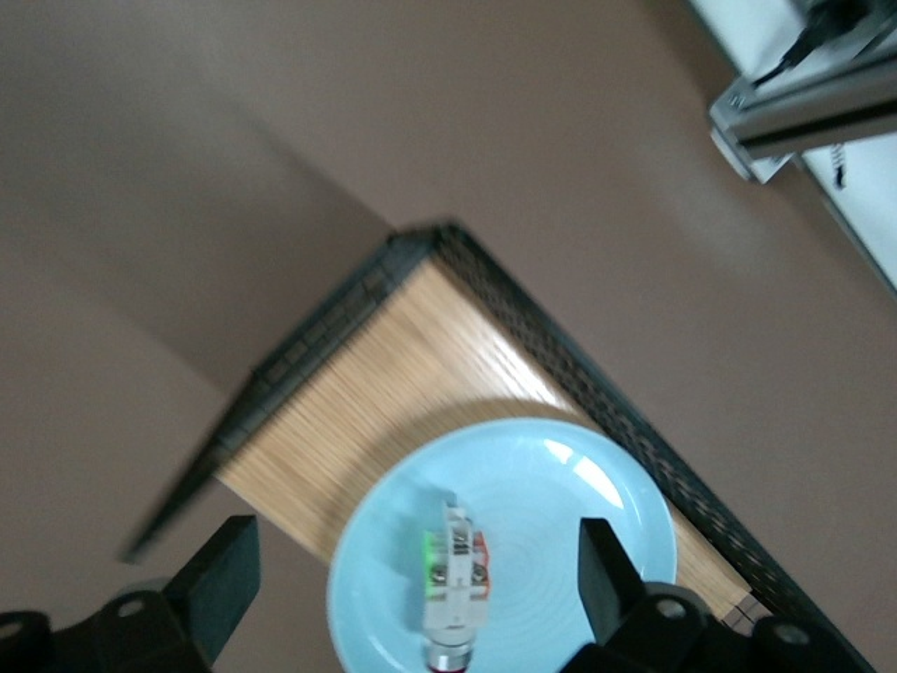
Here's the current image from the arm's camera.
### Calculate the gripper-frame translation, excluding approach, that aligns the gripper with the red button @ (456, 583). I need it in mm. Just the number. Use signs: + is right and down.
12, 70

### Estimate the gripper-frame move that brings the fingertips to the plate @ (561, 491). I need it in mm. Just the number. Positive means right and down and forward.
67, 26, 119

